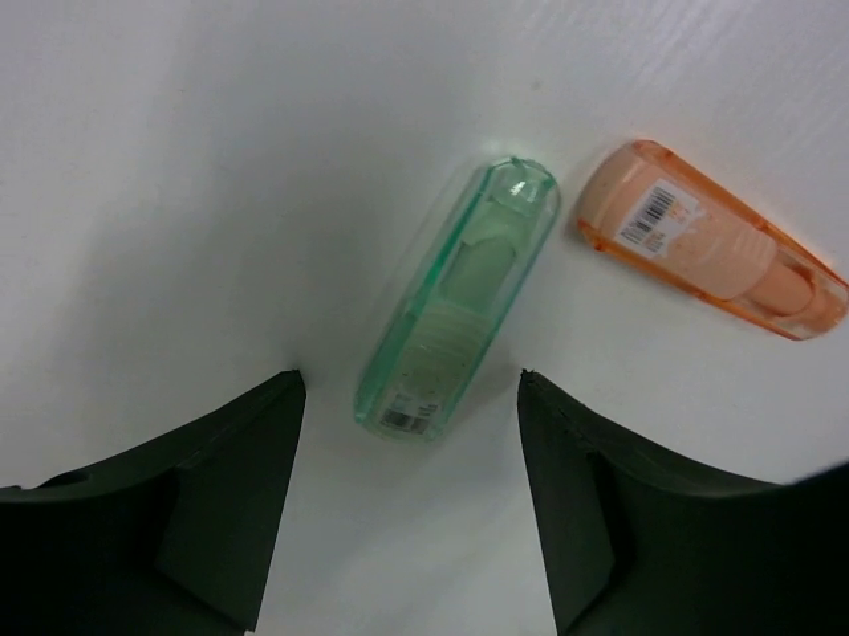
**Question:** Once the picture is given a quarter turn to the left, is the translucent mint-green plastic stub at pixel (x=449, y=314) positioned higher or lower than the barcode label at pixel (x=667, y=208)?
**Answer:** Lower.

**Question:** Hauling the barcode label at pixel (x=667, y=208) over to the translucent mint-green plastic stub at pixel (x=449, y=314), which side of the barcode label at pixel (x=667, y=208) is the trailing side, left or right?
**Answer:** Right.

